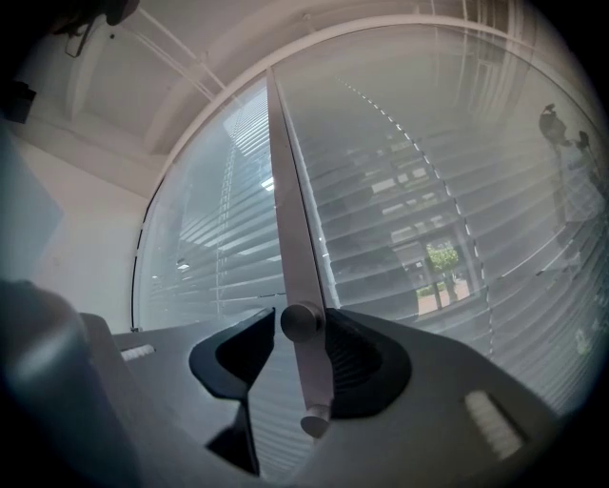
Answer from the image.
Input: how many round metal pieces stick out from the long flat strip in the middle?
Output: there are two of them.
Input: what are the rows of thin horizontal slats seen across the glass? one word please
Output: blinds
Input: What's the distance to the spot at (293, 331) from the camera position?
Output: The scene depth at the spot at (293, 331) is 98 millimetres.
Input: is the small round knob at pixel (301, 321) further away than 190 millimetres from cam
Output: nope
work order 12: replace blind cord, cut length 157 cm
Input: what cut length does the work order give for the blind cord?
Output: the work order gives a cut length of 157 cm.
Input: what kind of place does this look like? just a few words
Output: indoors, by a glass panel
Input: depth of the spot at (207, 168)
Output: The estimated depth of the spot at (207, 168) from the camera is 364 millimetres.
